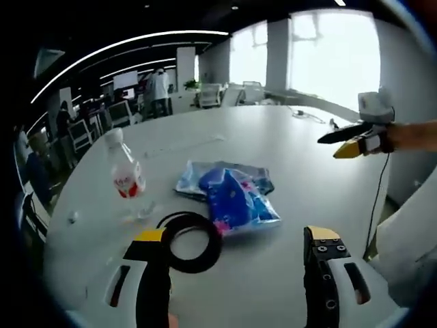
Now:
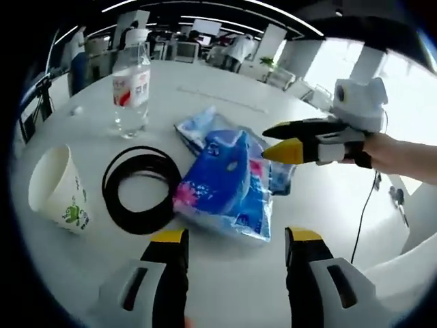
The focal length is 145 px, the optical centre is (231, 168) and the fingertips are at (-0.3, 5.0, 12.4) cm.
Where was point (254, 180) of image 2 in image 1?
[250, 193]
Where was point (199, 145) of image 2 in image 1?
[201, 193]
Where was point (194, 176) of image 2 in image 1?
[216, 213]
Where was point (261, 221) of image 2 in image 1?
[269, 213]
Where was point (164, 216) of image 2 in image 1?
[216, 247]
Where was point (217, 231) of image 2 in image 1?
[252, 231]
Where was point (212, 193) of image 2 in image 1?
[234, 216]
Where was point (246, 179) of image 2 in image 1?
[246, 195]
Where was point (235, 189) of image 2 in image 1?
[245, 204]
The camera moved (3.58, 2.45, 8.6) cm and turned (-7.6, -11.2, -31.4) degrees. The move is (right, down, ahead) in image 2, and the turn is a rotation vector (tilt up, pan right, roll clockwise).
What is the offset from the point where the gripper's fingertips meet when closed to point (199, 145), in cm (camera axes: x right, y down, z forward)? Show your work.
Same point in image 1: (201, 193)
Lens distortion: small
With the camera's turn undone = (201, 193) rotated by (7.6, 11.2, 31.4) degrees = (225, 163)
Parallax in x = 225 - 199 = 26 px
Pixels from centre = 225 - 231 = -6 px
Depth = (focal length · move right - pixels from centre · move ahead) / parallax = (145 · 3.58 - (-6) · 8.6) / 26 = (519.1 - (-51.6)) / 26 = 570.7 / 26 = 22.0 cm
Right of the camera ≈ -5.0 cm
Down from the camera ≈ -3.6 cm
From the fingertips = (right, down, depth) - fingertips = (-5.0, -3.6, 22.0) - (-0.3, 5.0, 12.4) = (-4.7, -8.6, 9.6) cm
Is that point where the fingertips would close? no
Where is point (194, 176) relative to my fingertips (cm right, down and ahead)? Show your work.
Same point in image 1: (216, 213)
Lens distortion: small
With the camera's turn undone = (216, 213) rotated by (7.6, 11.2, 31.4) degrees = (228, 187)
Parallax in x = 228 - 194 = 34 px
Pixels from centre = 228 - 231 = -3 px
Depth = (focal length · move right - pixels from centre · move ahead) / parallax = (145 · 3.58 - (-3) · 8.6) / 34 = (519.1 - (-25.8)) / 34 = 544.9 / 34 = 16.0 cm
Right of the camera ≈ -4.3 cm
Down from the camera ≈ 0.9 cm
From the fingertips = (right, down, depth) - fingertips = (-4.3, 0.9, 16.0) - (-0.3, 5.0, 12.4) = (-4.0, -4.1, 3.6) cm
Is that point where the fingertips would close? no
